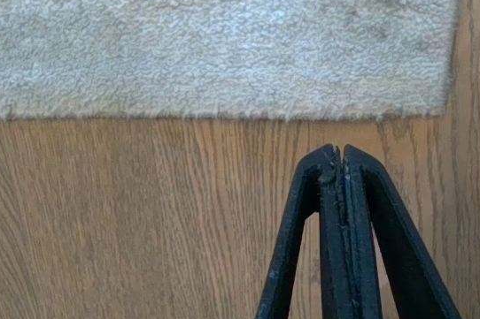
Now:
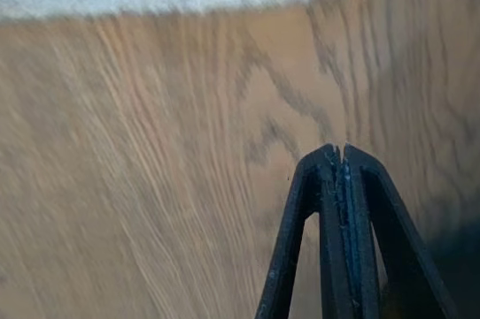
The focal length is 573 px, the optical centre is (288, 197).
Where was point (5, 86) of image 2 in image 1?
[106, 177]
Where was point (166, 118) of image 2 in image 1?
[239, 225]
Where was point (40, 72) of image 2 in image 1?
[138, 167]
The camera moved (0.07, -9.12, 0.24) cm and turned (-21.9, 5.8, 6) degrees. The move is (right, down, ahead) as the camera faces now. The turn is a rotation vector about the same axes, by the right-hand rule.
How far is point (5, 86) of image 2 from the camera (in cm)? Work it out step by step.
In image 1: (106, 177)
Lens distortion: small
Corrected for the turn = (106, 177) rotated by (21.9, -5.8, -6) degrees = (6, -36)
Parallax in y = -36 - 86 = -122 px
Pixels from centre = -36 - 197 = -233 px
Depth = (focal length * move down - pixels from centre * move ahead) / parallax = (573 * (-9.12) - (-233) * 0.24) / (-122) = (-5225.76 - (-55.92)) / (-122) = -5169.84 / (-122) = 42.4 cm
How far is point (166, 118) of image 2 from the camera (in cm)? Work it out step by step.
In image 1: (239, 225)
Lens distortion: small
Corrected for the turn = (239, 225) rotated by (21.9, -5.8, -6) degrees = (166, 6)
Parallax in y = 6 - 118 = -112 px
Pixels from centre = 6 - 197 = -191 px
Depth = (focal length * move down - pixels from centre * move ahead) / parallax = (573 * (-9.12) - (-191) * 0.24) / (-112) = (-5225.76 - (-45.84)) / (-112) = -5179.92 / (-112) = 46.2 cm
